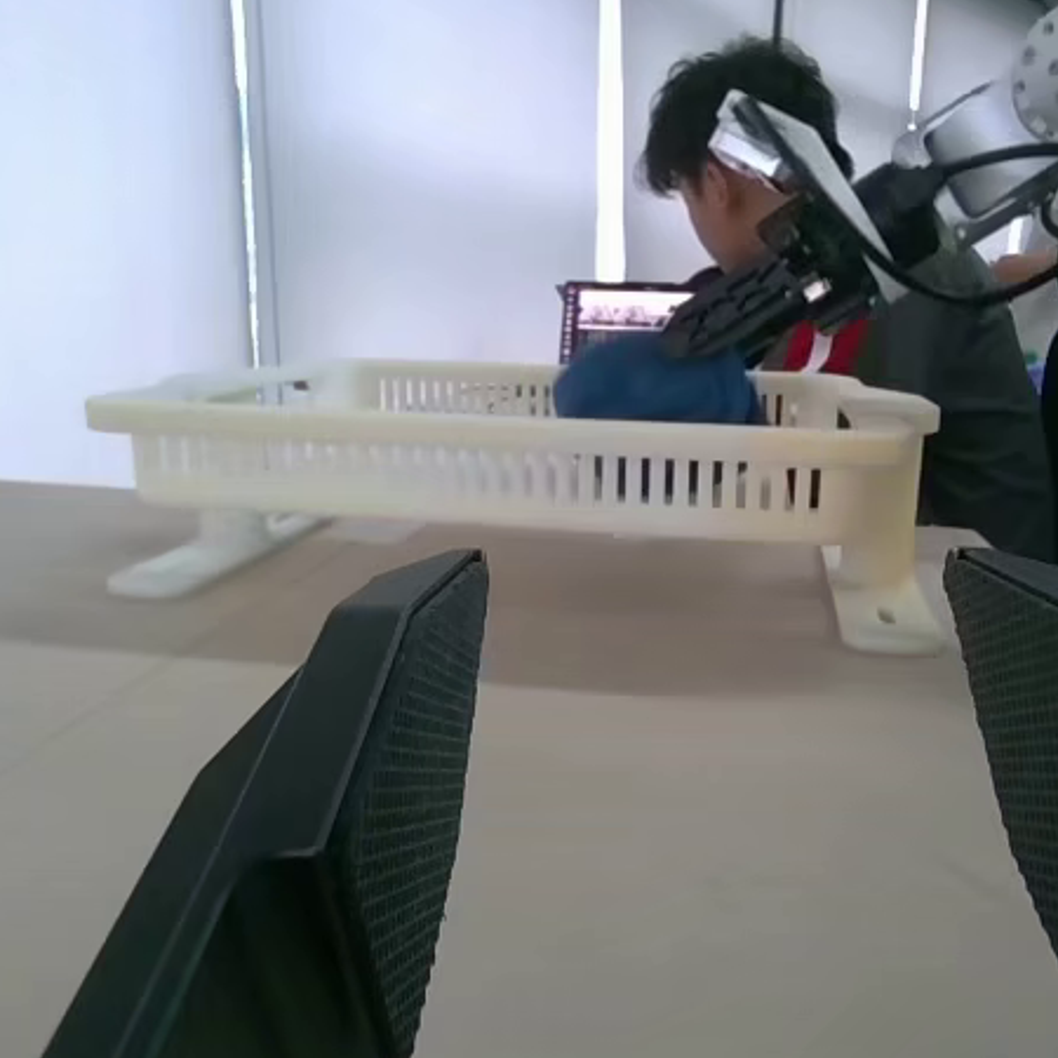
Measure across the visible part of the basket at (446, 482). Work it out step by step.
Physical span ≈ 34.6 cm
Edges: (135, 460), (914, 517)
Apparent span = √((914 - 135)² + (517 - 460)²) = 781 px
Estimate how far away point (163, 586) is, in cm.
45.3
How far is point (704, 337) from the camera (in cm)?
42.9
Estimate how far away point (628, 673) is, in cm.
37.9
